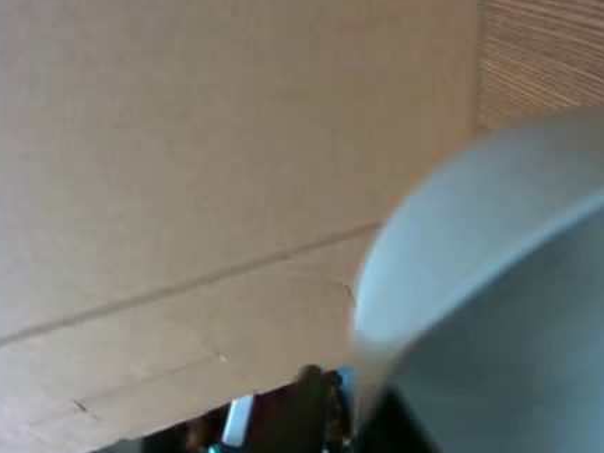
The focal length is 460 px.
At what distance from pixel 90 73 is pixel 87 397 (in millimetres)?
252

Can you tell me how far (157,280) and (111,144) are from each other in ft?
0.338

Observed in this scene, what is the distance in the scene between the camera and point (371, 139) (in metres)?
0.319

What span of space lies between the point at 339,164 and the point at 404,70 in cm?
7.7

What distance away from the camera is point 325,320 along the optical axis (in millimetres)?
400

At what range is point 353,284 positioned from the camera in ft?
1.267

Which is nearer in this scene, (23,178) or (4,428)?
(23,178)

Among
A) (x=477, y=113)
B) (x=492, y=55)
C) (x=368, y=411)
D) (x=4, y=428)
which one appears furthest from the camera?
(x=4, y=428)

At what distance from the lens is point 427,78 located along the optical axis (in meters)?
0.305

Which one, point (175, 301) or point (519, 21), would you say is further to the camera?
point (175, 301)

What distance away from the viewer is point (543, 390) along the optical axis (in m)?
0.135

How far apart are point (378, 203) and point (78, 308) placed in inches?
8.88

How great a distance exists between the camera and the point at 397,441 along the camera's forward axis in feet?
0.204

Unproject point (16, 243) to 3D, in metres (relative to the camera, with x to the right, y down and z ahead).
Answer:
(-0.172, 0.011, 0.290)

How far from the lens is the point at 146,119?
0.894ft

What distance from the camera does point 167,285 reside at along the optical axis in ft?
1.102

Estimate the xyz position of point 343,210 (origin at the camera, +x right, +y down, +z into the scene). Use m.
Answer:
(0.032, -0.012, 0.344)

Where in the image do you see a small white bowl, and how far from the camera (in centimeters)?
(552, 337), 13.4 centimeters
